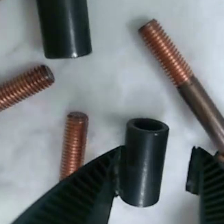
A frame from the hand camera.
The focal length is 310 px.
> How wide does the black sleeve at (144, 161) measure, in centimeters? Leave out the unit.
1.7
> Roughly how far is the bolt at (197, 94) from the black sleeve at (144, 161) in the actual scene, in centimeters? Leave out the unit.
3.3
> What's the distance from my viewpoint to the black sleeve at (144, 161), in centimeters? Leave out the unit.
12.2
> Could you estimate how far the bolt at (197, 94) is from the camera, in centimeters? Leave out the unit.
12.2
